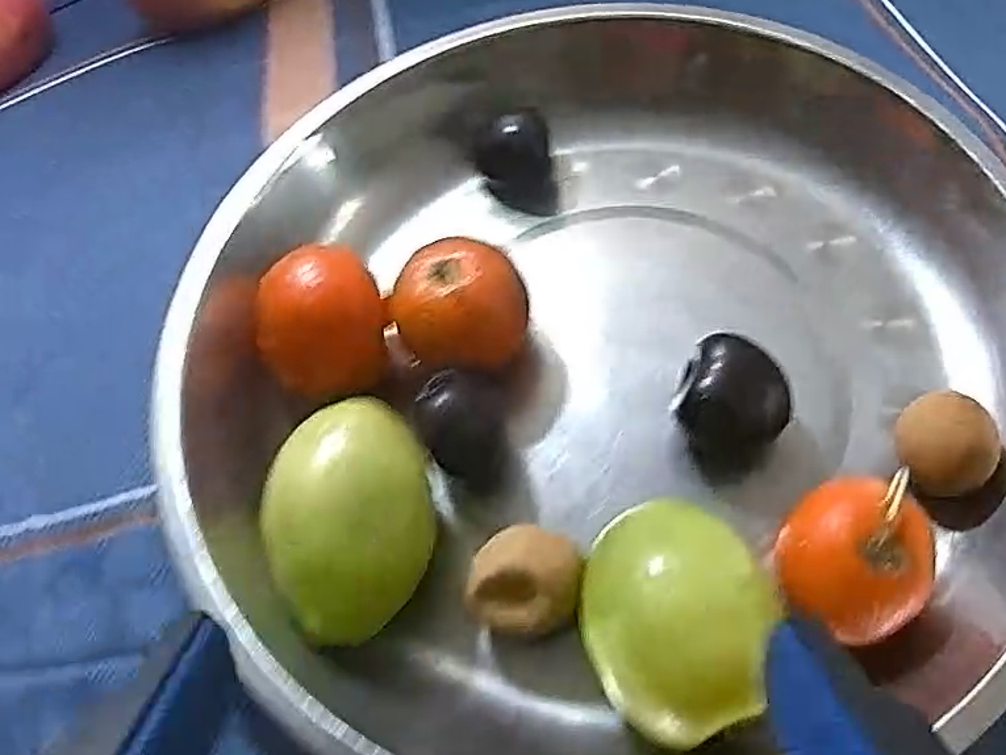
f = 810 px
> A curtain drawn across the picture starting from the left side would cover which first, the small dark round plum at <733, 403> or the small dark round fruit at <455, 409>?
The small dark round fruit.
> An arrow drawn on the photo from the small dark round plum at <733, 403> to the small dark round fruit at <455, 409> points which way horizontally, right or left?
Left.
